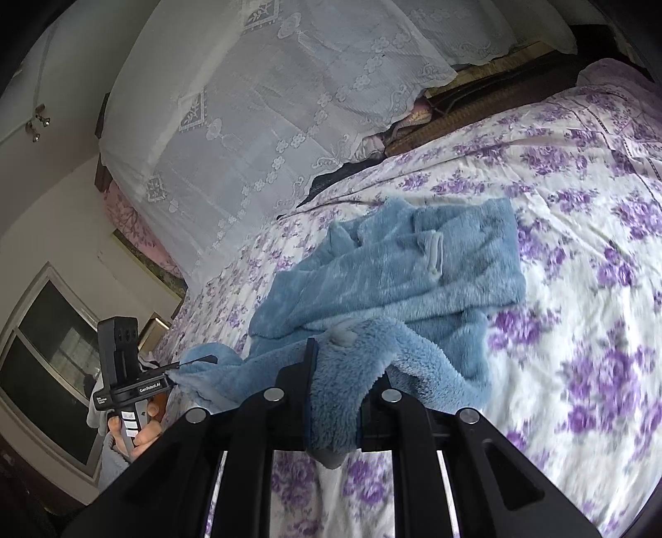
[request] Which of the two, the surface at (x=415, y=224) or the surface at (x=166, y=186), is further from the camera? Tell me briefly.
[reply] Looks like the surface at (x=166, y=186).
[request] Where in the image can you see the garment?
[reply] (x=393, y=273)
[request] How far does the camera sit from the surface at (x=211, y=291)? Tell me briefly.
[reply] It's roughly 96.7 centimetres from the lens.
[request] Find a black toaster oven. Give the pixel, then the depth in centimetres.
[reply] I'd need a view that shows the black toaster oven, and this one doesn't.
